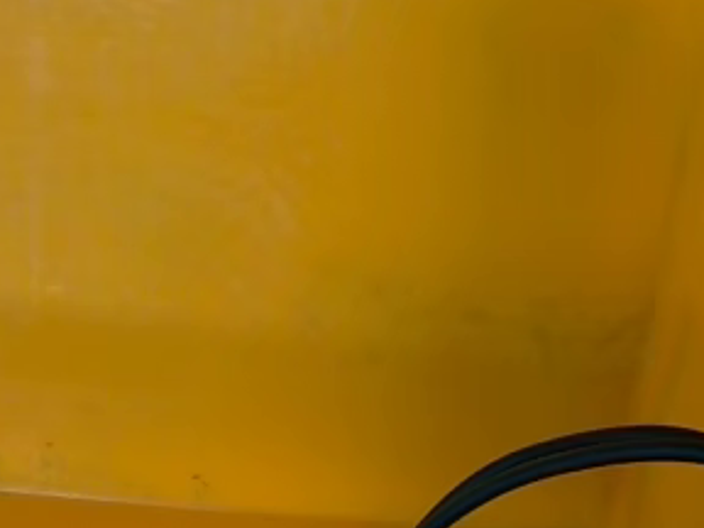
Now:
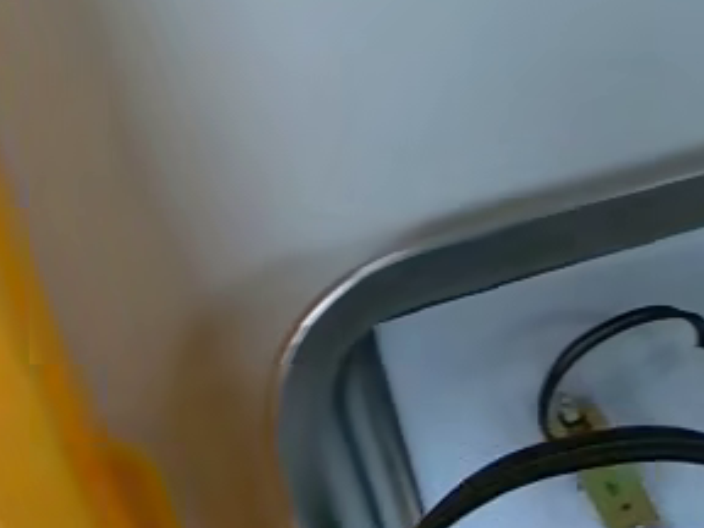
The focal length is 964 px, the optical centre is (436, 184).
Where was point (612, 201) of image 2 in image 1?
out of view
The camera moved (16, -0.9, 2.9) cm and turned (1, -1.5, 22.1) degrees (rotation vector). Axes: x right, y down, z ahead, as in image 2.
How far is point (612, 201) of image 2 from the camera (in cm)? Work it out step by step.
Same point in image 1: out of view, so can't triangulate
Depth ≈ 19.4 cm
